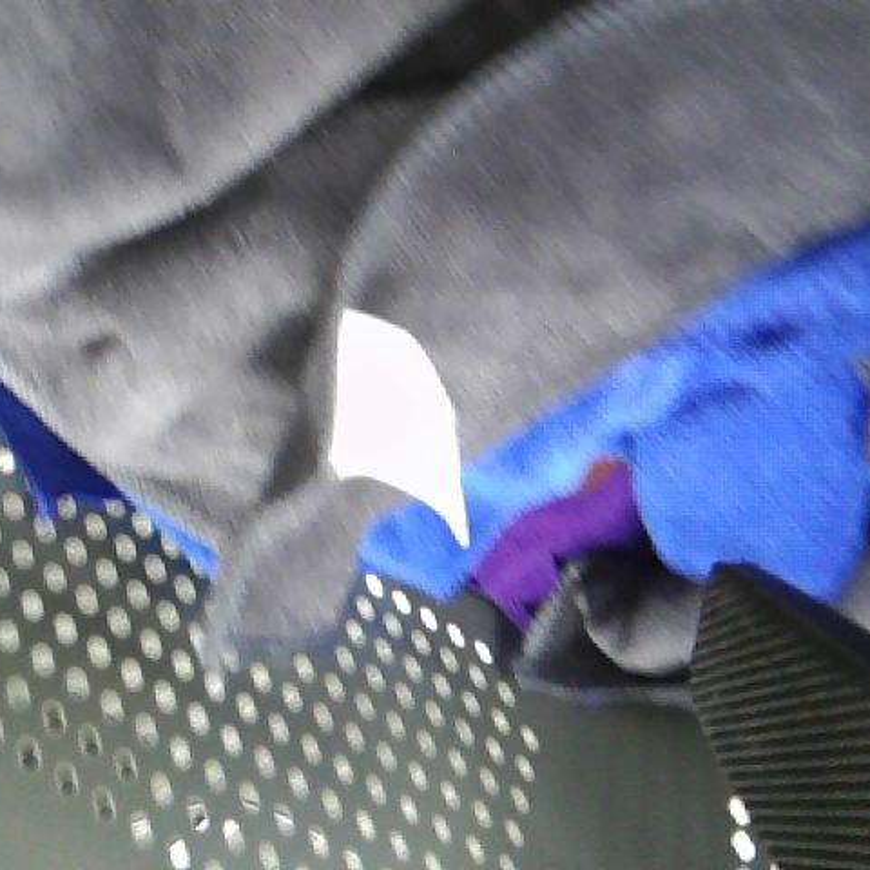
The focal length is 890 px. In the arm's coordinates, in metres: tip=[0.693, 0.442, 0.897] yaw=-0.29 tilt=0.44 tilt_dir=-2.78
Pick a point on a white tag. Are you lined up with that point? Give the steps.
White tag: at (392, 415)
Where the gripper would land: (475, 343)
Offset right in the image ≈ -0.011 m
Offset up in the image ≈ -0.006 m
Image right, in the arm's axes = (cos(yaw), sin(yaw)) = (cos(-0.29), sin(-0.29)) = (0.958, -0.286)
Image up, in the arm's axes = (-sin(yaw), cos(yaw)) = (0.286, 0.958)
Move = offset right × image right + offset up × image up = -0.011 × (0.958, -0.286) + (-0.006) × (0.286, 0.958) = (-0.012, -0.003) m
Goal = tip + move = (0.693, 0.442) + (-0.012, -0.003) = (0.681, 0.439) m
Length of the move = √((-0.012)² + (-0.003)²) = 0.012 m
Lined up (within 0.02 m)? 0.012 < 0.02, so yes
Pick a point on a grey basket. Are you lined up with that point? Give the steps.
Grey basket: at (133, 709)
Where the gripper would land: (475, 343)
Offset right in the image ≈ -0.073 m
Offset up in the image ≈ -0.115 m
Image right, in the arm's axes = (cos(yaw), sin(yaw)) = (cos(-0.29), sin(-0.29)) = (0.958, -0.286)
Image up, in the arm's axes = (-sin(yaw), cos(yaw)) = (0.286, 0.958)
Move = offset right × image right + offset up × image up = -0.073 × (0.958, -0.286) + (-0.115) × (0.286, 0.958) = (-0.103, -0.089) m
Goal = tip + move = (0.693, 0.442) + (-0.103, -0.089) = (0.590, 0.353) m
Length of the move = √((-0.103)² + (-0.089)²) = 0.136 m
Lined up (within 0.02 m)? 0.136 ≥ 0.02, so no
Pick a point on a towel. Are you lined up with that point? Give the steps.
Towel: at (133, 272)
Where the gripper would land: (475, 343)
Offset right in the image ≈ -0.069 m
Offset up in the image ≈ 0.010 m
Image right, in the arm's axes = (cos(yaw), sin(yaw)) = (cos(-0.29), sin(-0.29)) = (0.958, -0.286)
Image up, in the arm's axes = (-sin(yaw), cos(yaw)) = (0.286, 0.958)
Move = offset right × image right + offset up × image up = -0.069 × (0.958, -0.286) + 0.010 × (0.286, 0.958) = (-0.063, 0.029) m
Goal = tip + move = (0.693, 0.442) + (-0.063, 0.029) = (0.630, 0.471) m
Length of the move = √((-0.063)² + 0.029²) = 0.069 m
Lined up (within 0.02 m)? 0.069 ≥ 0.02, so no
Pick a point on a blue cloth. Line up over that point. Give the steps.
Blue cloth: at (729, 454)
Where the gripper would land: (475, 343)
Offset right in the image ≈ 0.055 m
Offset up in the image ≈ -0.028 m
Image right, in the arm's axes = (cos(yaw), sin(yaw)) = (cos(-0.29), sin(-0.29)) = (0.958, -0.286)
Image up, in the arm's axes = (-sin(yaw), cos(yaw)) = (0.286, 0.958)
Move = offset right × image right + offset up × image up = 0.055 × (0.958, -0.286) + (-0.028) × (0.286, 0.958) = (0.045, -0.043) m
Goal = tip + move = (0.693, 0.442) + (0.045, -0.043) = (0.738, 0.399) m
Length of the move = √(0.045² + (-0.043)²) = 0.062 m
Lined up already (within 0.02 m)? 0.062 ≥ 0.02, so no
